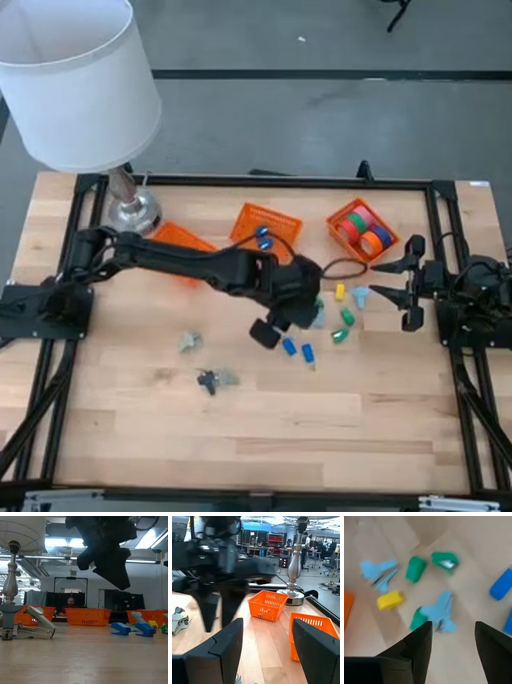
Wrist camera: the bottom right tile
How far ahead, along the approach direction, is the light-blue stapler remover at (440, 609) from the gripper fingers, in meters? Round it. 0.07
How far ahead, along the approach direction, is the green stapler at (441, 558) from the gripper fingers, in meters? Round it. 0.12
